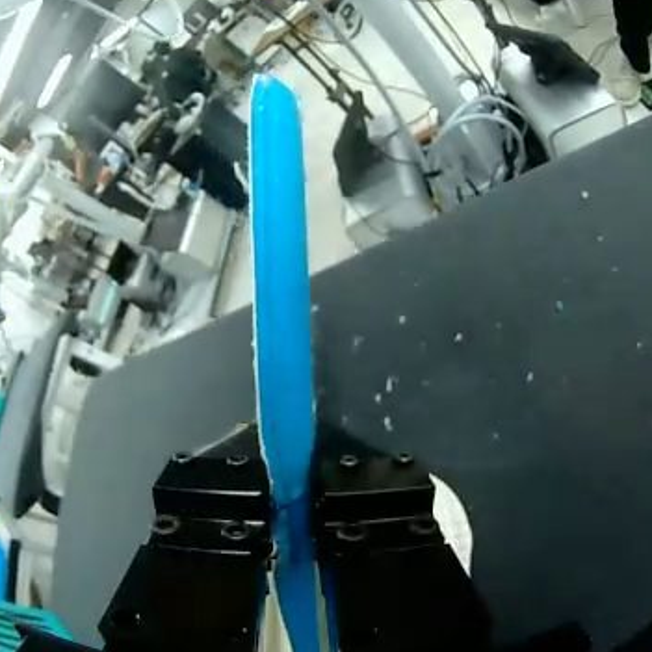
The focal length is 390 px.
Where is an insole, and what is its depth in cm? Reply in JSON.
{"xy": [281, 290], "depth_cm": 8.3}
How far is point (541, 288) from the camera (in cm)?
16.2
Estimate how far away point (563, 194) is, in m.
0.172
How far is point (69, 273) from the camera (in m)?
3.552
